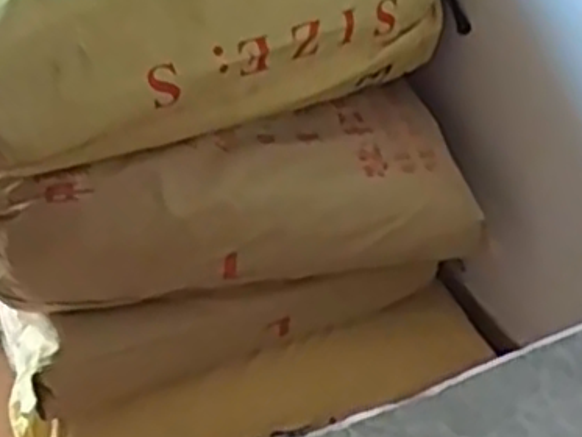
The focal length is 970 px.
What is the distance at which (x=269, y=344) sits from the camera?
4.296 ft

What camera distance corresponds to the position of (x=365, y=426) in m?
0.467

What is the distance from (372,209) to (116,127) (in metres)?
0.362

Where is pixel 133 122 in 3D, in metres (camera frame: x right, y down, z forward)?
(-0.170, -0.104, 1.039)

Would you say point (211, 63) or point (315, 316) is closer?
point (211, 63)

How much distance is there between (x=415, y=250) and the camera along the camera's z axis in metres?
1.313

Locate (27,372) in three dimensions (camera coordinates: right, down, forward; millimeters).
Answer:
(-328, 192, 1202)

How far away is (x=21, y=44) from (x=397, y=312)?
27.70 inches

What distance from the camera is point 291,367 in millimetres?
1359

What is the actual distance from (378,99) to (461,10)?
0.162 m

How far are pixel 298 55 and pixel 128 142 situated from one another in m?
0.226

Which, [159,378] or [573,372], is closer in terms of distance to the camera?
[573,372]

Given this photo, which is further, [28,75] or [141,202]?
[141,202]

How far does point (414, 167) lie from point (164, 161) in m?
0.329

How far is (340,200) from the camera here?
1.198 meters

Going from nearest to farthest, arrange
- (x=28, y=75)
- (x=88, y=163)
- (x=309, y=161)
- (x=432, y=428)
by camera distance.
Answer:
(x=432, y=428), (x=28, y=75), (x=88, y=163), (x=309, y=161)

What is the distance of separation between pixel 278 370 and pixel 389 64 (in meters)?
0.441

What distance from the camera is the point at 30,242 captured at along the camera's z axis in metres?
1.077

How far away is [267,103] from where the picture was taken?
3.795ft

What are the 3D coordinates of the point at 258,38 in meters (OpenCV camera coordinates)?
(-0.037, -0.203, 1.086)

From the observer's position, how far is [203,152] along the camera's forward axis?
113.7 centimetres

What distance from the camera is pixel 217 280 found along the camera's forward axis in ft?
3.831

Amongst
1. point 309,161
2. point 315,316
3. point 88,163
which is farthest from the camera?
point 315,316
